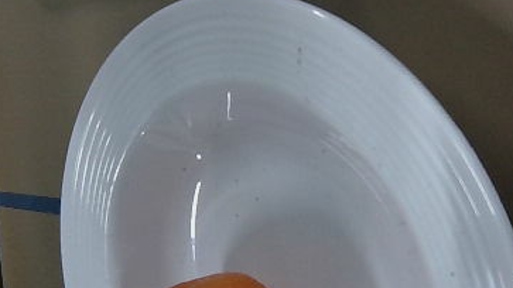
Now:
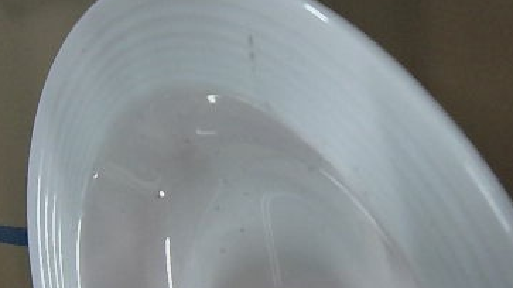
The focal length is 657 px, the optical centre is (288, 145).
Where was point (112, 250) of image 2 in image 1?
[138, 213]
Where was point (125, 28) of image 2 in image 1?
[169, 34]
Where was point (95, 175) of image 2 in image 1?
[130, 151]
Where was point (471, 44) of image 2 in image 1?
[436, 65]
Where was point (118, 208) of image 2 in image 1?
[146, 178]
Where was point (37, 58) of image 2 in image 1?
[72, 50]
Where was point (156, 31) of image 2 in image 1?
[195, 39]
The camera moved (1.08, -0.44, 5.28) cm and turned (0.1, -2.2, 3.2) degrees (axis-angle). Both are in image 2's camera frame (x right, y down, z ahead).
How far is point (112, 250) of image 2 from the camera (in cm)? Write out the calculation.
In image 1: (138, 213)
Lens distortion: small
Without the rotation = (138, 213) rotated by (-0.1, 2.2, -3.2) degrees = (168, 221)
Parallax in x = 168 - 112 = 56 px
Pixels from centre = 168 - 288 = -120 px
Depth = (focal length * move right - pixels from centre * move ahead) / parallax = (657 * 1.08 - (-120) * 5.28) / 56 = (709.56 - (-633.6)) / 56 = 1343.16 / 56 = 24.0 cm
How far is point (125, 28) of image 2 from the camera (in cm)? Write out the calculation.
In image 1: (169, 34)
Lens distortion: small
Without the rotation = (169, 34) rotated by (-0.1, 2.2, -3.2) degrees = (189, 42)
Parallax in x = 189 - 125 = 64 px
Pixels from centre = 189 - 288 = -99 px
Depth = (focal length * move right - pixels from centre * move ahead) / parallax = (657 * 1.08 - (-99) * 5.28) / 64 = (709.56 - (-522.72)) / 64 = 1232.28 / 64 = 19.3 cm
